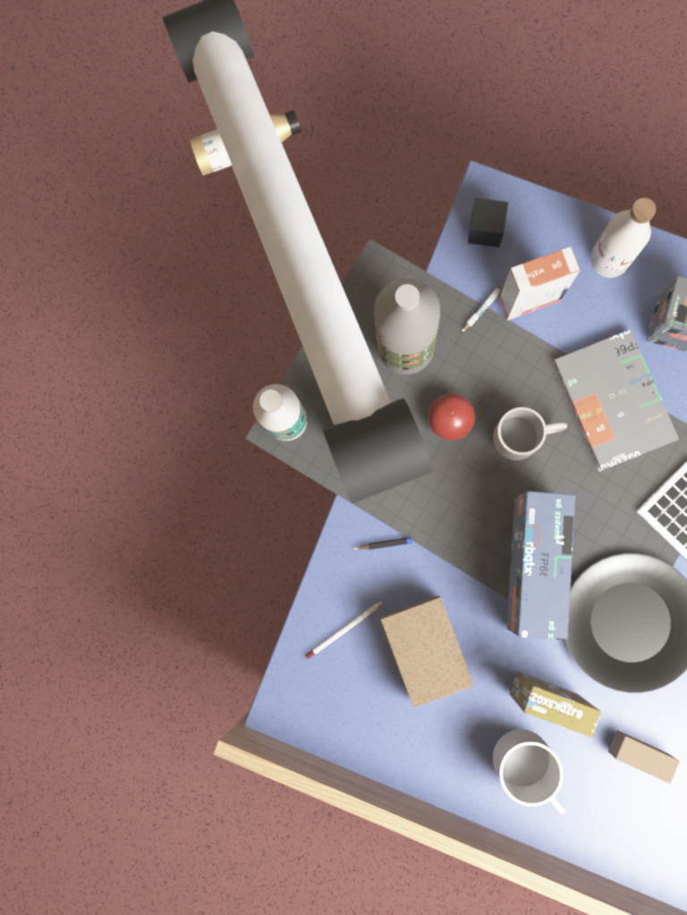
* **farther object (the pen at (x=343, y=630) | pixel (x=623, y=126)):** Pixel (x=623, y=126)
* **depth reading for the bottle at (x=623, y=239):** 1.5 metres
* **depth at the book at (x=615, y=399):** 1.6 metres
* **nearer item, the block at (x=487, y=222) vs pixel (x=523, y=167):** The block at (x=487, y=222)
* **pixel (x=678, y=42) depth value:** 2.3 metres
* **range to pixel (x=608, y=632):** 1.6 metres
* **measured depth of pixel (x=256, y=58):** 2.3 metres
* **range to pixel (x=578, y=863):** 1.5 metres
